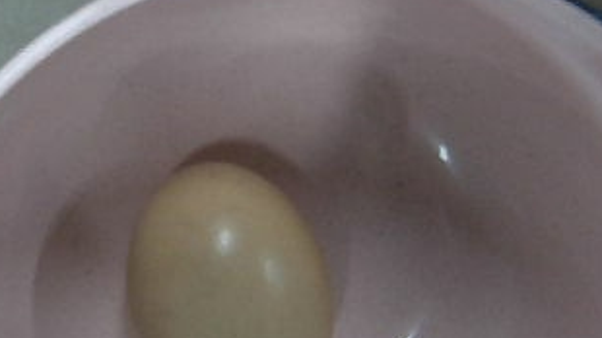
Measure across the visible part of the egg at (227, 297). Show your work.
Physical size ~ 4.3 cm
Edge pixels: (127, 297), (329, 297)
Apparent size = 329 - 127 = 202 px
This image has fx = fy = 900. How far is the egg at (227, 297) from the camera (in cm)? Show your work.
Depth = focal length * physical size / apparent size = 900 * 4.3 / 202 = 19.2 cm
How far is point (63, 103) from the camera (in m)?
0.18
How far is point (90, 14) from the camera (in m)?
0.14
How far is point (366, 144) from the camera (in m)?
0.20
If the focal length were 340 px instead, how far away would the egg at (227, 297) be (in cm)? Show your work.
Depth = focal length * physical size / apparent size = 340 * 4.3 / 202 = 7.2 cm
